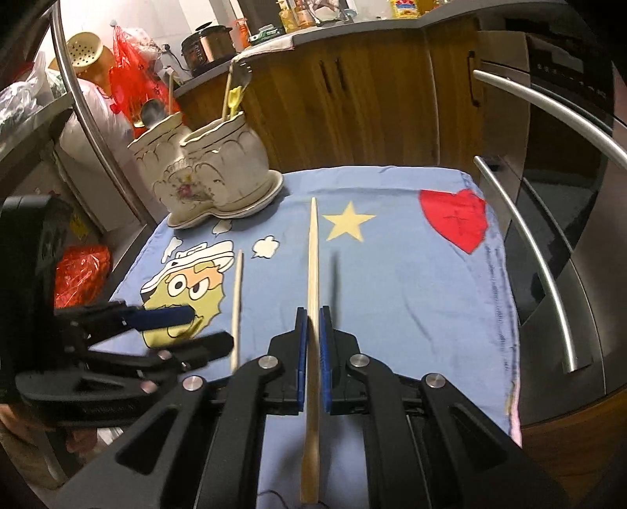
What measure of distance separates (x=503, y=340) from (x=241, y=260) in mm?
234

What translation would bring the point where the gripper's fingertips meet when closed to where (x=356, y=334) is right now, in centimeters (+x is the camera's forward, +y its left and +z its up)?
(1.9, -2.9, -1.4)

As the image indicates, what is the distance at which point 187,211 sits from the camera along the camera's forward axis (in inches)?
11.12

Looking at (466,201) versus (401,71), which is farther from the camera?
(401,71)

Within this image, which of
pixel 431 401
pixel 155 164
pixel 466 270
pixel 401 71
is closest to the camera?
pixel 431 401

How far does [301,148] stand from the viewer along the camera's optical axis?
1.06m

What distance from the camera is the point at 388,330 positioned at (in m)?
0.14

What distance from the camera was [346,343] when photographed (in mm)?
91

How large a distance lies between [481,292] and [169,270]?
0.32 metres

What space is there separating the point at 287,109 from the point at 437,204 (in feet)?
3.13

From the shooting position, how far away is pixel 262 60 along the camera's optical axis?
2.433ft

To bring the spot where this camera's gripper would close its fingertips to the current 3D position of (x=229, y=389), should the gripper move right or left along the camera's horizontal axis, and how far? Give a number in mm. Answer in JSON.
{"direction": "left", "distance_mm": 26}

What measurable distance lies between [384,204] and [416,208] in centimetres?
3.2

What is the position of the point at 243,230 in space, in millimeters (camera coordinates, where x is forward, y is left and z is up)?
(270, 77, 31)

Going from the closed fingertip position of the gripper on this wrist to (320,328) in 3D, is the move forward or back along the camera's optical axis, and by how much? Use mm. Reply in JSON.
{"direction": "back", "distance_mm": 25}

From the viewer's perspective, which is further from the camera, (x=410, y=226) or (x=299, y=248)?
(x=299, y=248)

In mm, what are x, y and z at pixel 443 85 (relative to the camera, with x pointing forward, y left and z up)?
(587, -467, 602)

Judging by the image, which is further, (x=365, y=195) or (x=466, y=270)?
(x=365, y=195)

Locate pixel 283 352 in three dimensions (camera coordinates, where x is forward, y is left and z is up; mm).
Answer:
(86, 10, -36)

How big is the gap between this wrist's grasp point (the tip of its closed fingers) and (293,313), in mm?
47

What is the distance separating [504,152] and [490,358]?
0.47m

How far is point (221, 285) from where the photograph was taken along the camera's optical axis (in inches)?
8.65

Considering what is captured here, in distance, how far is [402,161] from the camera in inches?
39.88

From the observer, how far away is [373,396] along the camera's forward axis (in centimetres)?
6.1

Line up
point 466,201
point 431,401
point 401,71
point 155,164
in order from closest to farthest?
point 431,401, point 466,201, point 155,164, point 401,71

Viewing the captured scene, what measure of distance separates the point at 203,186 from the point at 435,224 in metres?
0.24

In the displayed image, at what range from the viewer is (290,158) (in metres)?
1.11
